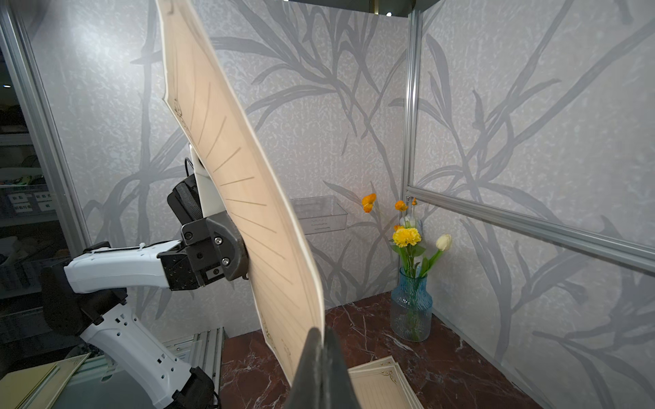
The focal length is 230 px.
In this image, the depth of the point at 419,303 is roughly 27.2in.
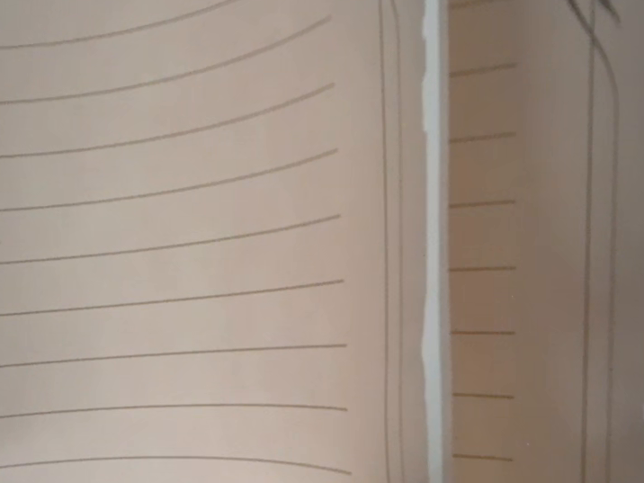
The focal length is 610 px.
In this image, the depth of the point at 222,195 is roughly 5.2in.
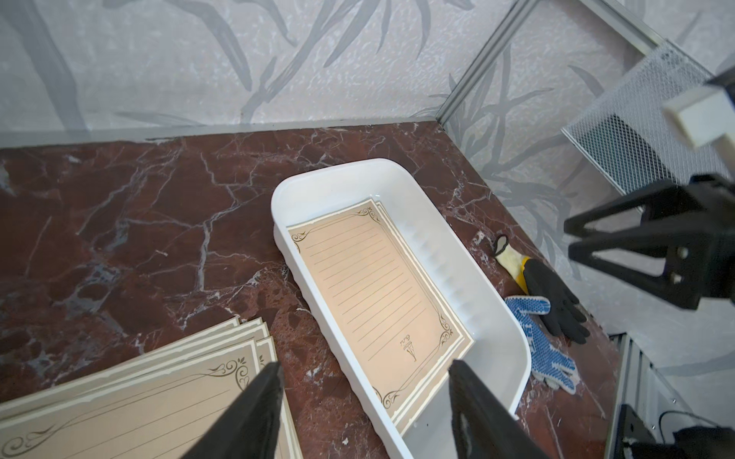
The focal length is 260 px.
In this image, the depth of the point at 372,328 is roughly 13.3in.
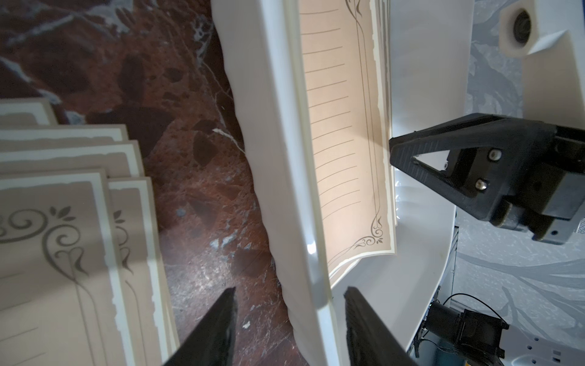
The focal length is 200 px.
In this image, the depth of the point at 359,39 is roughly 7.3in.
